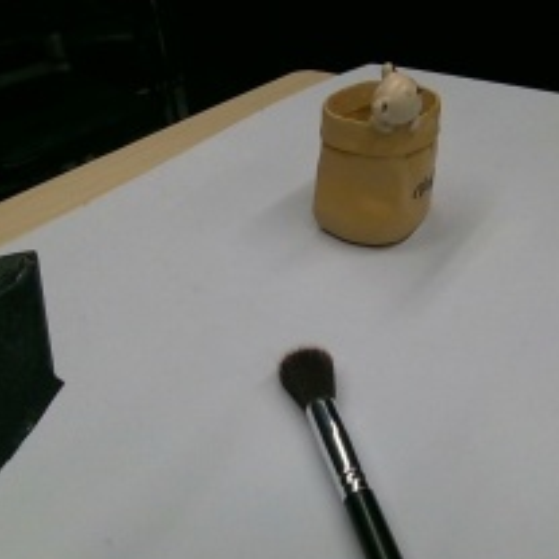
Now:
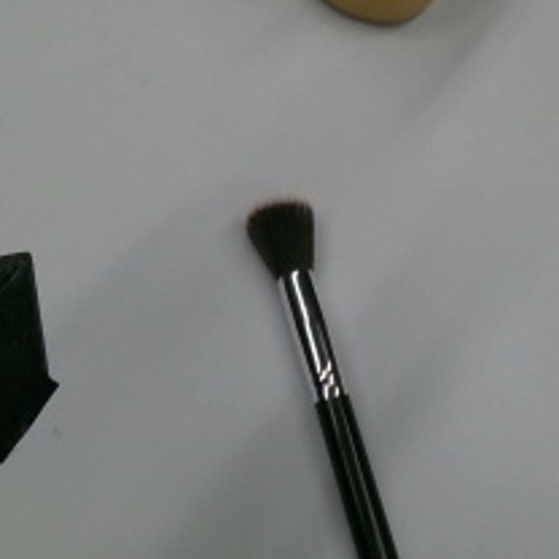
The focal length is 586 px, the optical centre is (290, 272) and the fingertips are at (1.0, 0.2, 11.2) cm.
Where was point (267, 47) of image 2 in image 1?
[290, 264]
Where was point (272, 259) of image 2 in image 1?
[300, 391]
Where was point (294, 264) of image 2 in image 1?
[319, 394]
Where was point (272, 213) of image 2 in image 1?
[299, 356]
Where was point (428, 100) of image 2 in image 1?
[421, 289]
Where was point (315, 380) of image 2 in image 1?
[342, 479]
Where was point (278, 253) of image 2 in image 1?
[305, 385]
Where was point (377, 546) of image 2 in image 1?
out of view
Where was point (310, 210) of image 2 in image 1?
[330, 358]
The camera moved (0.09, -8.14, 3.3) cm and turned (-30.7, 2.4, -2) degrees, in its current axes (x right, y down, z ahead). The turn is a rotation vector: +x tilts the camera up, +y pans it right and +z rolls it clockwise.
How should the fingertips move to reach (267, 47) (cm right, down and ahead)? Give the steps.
Same point in image 1: (290, 264)
Lens distortion: small
With the camera's turn undone = (290, 264) rotated by (30.7, -2.4, 2) degrees = (269, -87)
Parallax in y = -87 - 47 = -134 px
Pixels from centre = -87 - 272 = -359 px
Depth = (focal length * move down - pixels from centre * move ahead) / parallax = (586 * (-8.14) - (-359) * 3.3) / (-134) = (-4770.04 - (-1184.7)) / (-134) = -3585.34 / (-134) = 26.8 cm
Right of the camera = (x - centre x) * depth / focal length = (267 - 290) * 26.8 / 586 = -1.1 cm
Down from the camera = (y - centre y) * depth / focal length = (47 - 272) * 26.8 / 586 = -10.3 cm
Offset = (right, down, depth) - fingertips = (-1.1, -10.3, 26.8) - (1.0, 0.2, 11.2) = (-2.1, -10.5, 15.6) cm
Would the fingertips close on that exact spot? no
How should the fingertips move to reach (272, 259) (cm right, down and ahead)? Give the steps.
Same point in image 1: (300, 391)
Lens distortion: small
With the camera's turn undone = (300, 391) rotated by (30.7, -2.4, 2) degrees = (276, 68)
Parallax in y = 68 - 259 = -191 px
Pixels from centre = 68 - 272 = -204 px
Depth = (focal length * move down - pixels from centre * move ahead) / parallax = (586 * (-8.14) - (-204) * 3.3) / (-191) = (-4770.04 - (-673.2)) / (-191) = -4096.84 / (-191) = 21.4 cm
Right of the camera = (x - centre x) * depth / focal length = (272 - 290) * 21.4 / 586 = -0.7 cm
Down from the camera = (y - centre y) * depth / focal length = (259 - 272) * 21.4 / 586 = -0.5 cm
Offset = (right, down, depth) - fingertips = (-0.7, -0.5, 21.4) - (1.0, 0.2, 11.2) = (-1.7, -0.7, 10.2) cm
Would the fingertips close on that exact spot? no
